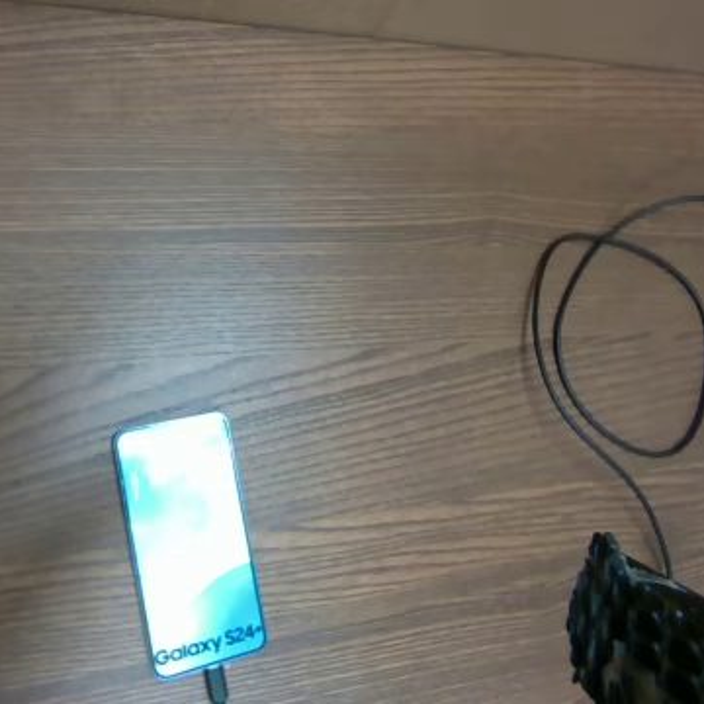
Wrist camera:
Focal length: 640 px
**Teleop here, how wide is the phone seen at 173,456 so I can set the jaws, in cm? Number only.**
7.4

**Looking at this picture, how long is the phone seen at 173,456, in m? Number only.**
0.158

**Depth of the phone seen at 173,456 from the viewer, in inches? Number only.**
16.4

